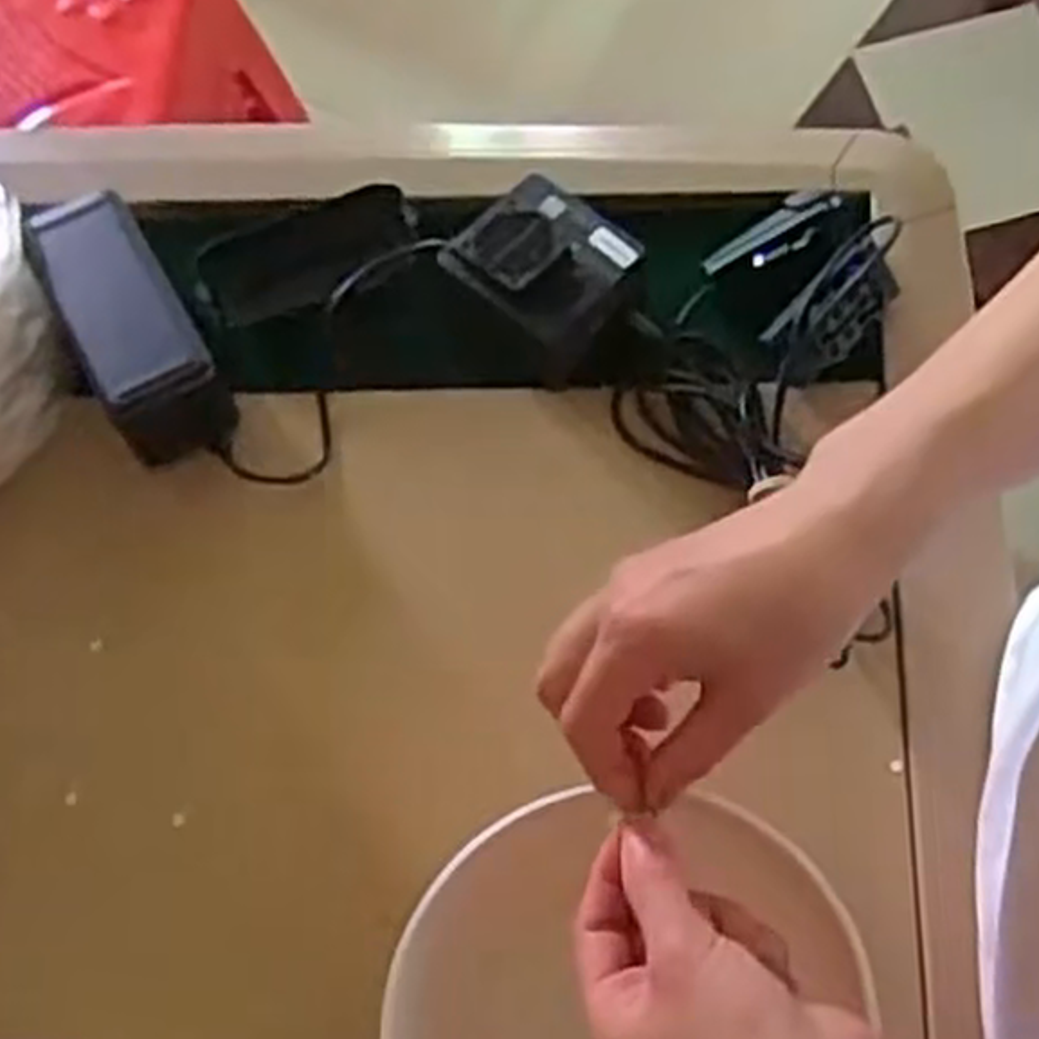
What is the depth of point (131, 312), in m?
0.628
